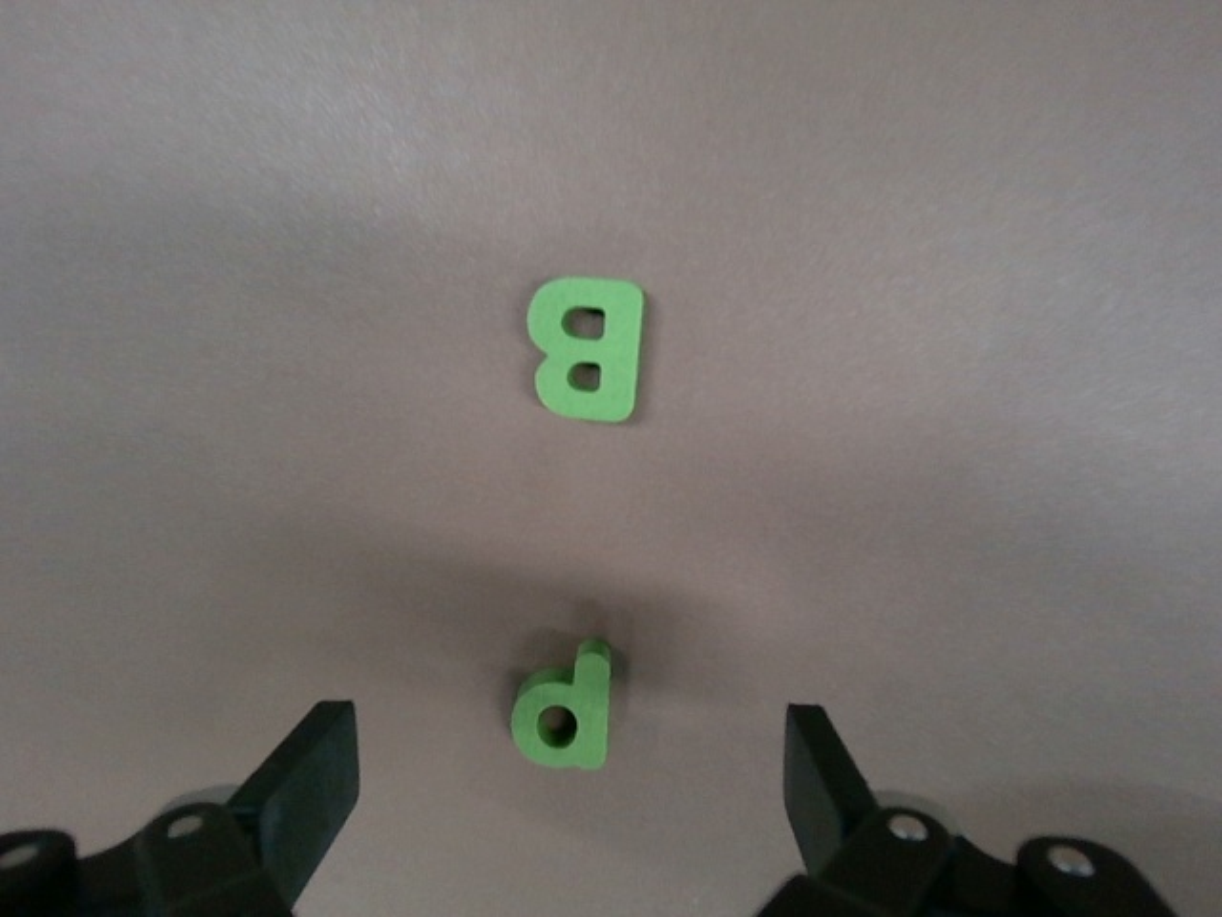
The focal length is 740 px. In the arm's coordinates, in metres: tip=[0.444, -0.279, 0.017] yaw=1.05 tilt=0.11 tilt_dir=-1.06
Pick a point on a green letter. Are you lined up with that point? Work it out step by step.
Green letter: pixel (604, 396)
Going straight down, the gripper lands at: (579, 706)
Gap right in the image: about 0.008 m
Gap up in the image: about 0.076 m
Image right, in the arm's axes = (cos(yaw), sin(yaw)) = (cos(1.05), sin(1.05)) = (0.498, 0.867)
Image up, in the arm's axes = (-sin(yaw), cos(yaw)) = (-0.867, 0.498)
Move = gap right * image right + gap up * image up = 0.008 * (0.498, 0.867) + 0.076 * (-0.867, 0.498) = (-0.062, 0.045) m
New position = tip + move = (0.444, -0.279) + (-0.062, 0.045) = (0.382, -0.234) m
Length of the move = sqrt((-0.062)^2 + 0.045^2) = 0.077 m
Lined up (within 0.02 m)? 0.077 >= 0.02, so no
